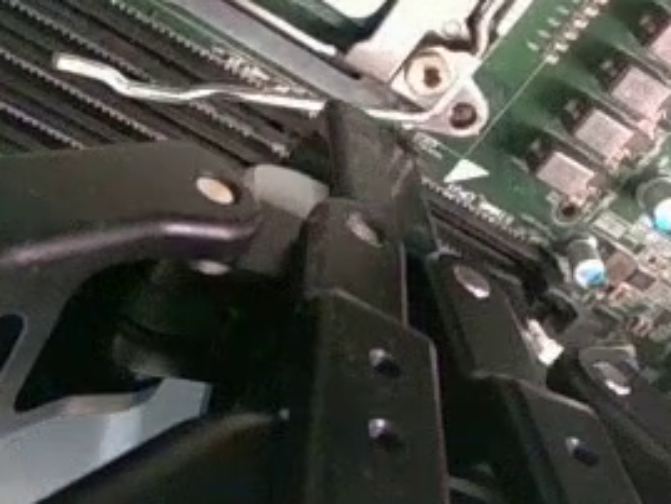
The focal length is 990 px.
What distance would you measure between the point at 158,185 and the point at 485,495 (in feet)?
0.15

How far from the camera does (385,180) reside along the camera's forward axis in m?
0.14

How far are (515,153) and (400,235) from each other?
0.253 feet

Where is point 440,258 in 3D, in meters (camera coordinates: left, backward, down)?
(-0.013, -0.129, 0.001)

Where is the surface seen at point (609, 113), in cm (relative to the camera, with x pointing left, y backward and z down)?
(-5.1, -18.7, -2.6)

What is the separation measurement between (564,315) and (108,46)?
10.5 centimetres

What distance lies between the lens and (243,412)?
0.09 m

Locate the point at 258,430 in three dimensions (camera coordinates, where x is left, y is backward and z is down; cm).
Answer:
(0.7, -8.6, 1.5)

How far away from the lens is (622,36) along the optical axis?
7.23 inches

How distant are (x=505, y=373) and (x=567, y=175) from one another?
0.09 metres

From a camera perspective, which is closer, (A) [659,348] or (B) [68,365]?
(B) [68,365]

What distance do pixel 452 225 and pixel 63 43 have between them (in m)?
0.09

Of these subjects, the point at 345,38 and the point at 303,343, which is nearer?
the point at 303,343

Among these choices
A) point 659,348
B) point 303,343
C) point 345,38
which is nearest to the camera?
point 303,343

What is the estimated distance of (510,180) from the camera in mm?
201

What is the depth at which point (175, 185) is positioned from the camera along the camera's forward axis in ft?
0.35

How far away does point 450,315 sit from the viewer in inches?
4.64

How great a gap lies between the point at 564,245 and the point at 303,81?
67 mm

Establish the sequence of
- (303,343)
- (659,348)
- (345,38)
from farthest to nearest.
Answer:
(659,348) > (345,38) > (303,343)

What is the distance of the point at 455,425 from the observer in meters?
0.11

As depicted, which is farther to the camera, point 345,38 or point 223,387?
point 345,38

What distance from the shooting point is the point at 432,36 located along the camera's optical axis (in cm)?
17.9

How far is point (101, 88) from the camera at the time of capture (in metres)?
0.18
